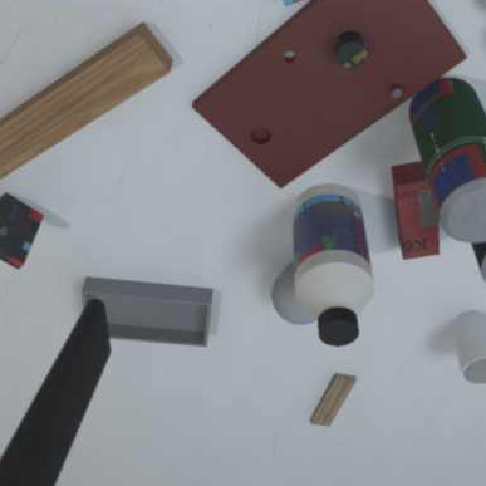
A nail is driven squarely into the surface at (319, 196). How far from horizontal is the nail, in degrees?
Around 0 degrees
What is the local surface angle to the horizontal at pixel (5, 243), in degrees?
Around 90 degrees
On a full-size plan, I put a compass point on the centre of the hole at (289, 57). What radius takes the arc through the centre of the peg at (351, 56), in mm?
Around 43 millimeters
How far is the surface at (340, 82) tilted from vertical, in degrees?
Around 90 degrees
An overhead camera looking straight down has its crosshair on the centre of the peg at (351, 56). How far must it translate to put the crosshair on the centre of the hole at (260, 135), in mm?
Around 98 millimeters
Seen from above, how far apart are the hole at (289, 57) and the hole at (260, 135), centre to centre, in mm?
Around 69 millimeters
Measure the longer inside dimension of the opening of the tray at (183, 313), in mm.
Around 119 millimeters
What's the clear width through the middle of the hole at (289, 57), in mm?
Around 9 millimeters
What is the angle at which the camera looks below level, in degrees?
Around 48 degrees
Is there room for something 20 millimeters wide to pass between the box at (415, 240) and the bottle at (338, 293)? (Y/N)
Y
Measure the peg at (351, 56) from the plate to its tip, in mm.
Around 18 millimeters
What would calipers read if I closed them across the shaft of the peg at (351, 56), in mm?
Around 21 millimeters
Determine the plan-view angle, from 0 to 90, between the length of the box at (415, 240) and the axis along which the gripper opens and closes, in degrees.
Around 78 degrees
